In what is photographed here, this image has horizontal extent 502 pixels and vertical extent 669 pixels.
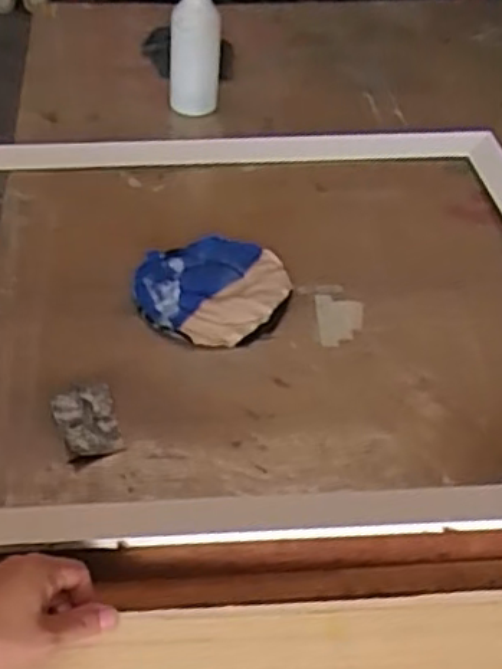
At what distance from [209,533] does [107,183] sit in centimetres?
57.2

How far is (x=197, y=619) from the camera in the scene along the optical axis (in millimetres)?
619

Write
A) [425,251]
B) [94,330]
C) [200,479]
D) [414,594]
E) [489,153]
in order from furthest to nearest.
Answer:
[489,153] → [425,251] → [94,330] → [200,479] → [414,594]

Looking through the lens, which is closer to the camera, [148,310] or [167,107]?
[148,310]

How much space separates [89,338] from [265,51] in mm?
688

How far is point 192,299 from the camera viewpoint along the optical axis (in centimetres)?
90.8

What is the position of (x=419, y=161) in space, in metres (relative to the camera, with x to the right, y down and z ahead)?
(0.230, -0.238, 1.127)

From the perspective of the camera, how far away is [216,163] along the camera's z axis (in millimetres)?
1104

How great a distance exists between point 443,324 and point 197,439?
30.5 centimetres

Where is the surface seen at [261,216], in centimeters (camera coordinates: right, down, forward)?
(1.2, -14.6, 100.6)

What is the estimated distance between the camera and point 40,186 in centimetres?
105.6

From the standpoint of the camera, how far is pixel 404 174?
3.635ft

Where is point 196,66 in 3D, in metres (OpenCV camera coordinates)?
(-0.079, -0.385, 1.158)

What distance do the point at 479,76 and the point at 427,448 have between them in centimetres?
74.5

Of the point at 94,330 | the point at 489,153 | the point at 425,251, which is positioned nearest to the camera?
the point at 94,330

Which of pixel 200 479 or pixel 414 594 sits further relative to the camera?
pixel 200 479

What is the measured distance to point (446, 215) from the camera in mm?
1047

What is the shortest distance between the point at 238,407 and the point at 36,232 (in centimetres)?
35.6

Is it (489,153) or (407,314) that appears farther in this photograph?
(489,153)

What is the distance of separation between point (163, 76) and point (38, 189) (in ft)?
0.964

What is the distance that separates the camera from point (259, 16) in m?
1.366

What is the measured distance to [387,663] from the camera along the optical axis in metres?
0.618

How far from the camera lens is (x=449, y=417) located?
827mm
